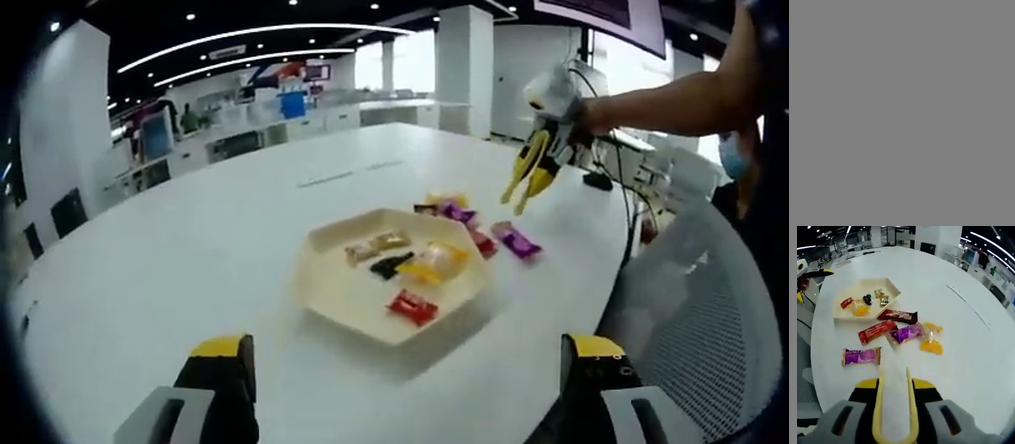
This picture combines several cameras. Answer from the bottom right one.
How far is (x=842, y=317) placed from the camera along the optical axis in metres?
0.20

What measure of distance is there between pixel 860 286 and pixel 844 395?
1.157ft

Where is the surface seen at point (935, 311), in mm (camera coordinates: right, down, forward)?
(88, -70, 271)

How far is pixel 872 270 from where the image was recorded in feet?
1.36

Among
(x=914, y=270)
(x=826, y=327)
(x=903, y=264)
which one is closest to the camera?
(x=826, y=327)

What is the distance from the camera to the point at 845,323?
8.66 inches

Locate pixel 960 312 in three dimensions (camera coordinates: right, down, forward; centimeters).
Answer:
(19.1, -7.8, 28.6)

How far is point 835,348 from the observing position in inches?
7.11

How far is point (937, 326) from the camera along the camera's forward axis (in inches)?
9.32

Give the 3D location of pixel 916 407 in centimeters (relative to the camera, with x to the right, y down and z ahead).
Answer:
(1.0, 6.0, 6.3)

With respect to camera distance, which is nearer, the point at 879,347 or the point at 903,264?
the point at 879,347

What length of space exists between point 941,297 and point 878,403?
354 mm

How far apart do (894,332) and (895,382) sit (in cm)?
10.4

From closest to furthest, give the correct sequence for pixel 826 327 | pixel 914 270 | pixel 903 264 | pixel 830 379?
pixel 830 379, pixel 826 327, pixel 914 270, pixel 903 264

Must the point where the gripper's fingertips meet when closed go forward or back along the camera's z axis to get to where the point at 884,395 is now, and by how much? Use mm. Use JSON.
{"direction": "forward", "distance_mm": 21}

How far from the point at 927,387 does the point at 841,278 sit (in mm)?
606

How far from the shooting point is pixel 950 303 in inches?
12.01

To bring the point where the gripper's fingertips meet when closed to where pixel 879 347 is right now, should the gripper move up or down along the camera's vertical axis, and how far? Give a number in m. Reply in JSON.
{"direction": "up", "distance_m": 0.033}

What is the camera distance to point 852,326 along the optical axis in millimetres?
217

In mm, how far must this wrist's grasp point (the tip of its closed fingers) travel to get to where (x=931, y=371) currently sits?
79

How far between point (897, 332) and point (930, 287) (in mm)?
267

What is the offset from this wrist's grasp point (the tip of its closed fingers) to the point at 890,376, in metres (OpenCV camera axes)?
(-0.026, 0.022, 0.041)

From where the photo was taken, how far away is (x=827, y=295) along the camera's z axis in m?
0.29

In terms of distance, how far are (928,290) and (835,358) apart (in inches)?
14.51

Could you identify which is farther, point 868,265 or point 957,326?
point 868,265

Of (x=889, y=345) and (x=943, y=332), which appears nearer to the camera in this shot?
(x=889, y=345)

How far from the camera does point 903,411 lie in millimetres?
135
